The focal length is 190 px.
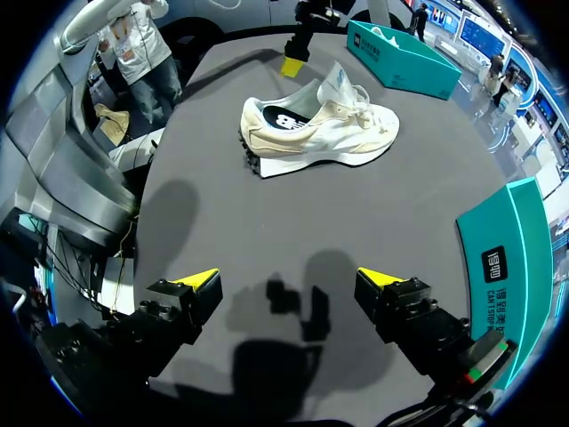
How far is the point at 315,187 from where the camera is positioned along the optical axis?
0.962ft

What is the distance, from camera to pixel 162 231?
274 mm

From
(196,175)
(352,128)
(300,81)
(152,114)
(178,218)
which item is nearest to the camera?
(352,128)

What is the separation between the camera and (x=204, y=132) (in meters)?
0.363

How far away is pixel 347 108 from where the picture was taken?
22.6 centimetres

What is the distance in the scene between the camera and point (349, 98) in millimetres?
217

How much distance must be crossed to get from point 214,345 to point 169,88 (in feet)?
4.552

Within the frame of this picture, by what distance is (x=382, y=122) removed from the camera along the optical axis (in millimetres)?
270

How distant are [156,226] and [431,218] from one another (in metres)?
0.490

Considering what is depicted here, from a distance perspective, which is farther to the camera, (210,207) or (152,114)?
(152,114)

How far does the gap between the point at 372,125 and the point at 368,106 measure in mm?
34

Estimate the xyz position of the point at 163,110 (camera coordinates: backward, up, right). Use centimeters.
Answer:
(-101.0, 67.6, -90.2)

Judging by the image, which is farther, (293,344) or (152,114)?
(152,114)

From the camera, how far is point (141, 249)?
0.260 m

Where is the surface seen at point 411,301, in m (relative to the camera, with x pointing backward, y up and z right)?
(-0.060, -0.041, 0.053)

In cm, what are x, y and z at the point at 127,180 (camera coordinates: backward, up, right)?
(-57.1, 10.3, -67.5)

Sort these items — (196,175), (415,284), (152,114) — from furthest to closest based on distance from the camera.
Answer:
(152,114) > (196,175) > (415,284)

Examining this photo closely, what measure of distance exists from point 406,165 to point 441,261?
0.621 feet

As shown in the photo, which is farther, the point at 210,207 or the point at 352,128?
the point at 210,207

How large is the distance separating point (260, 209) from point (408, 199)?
0.249 metres

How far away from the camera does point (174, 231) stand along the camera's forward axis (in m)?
0.273

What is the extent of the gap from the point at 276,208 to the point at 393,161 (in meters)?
0.233

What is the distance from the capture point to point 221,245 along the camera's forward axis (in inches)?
10.30
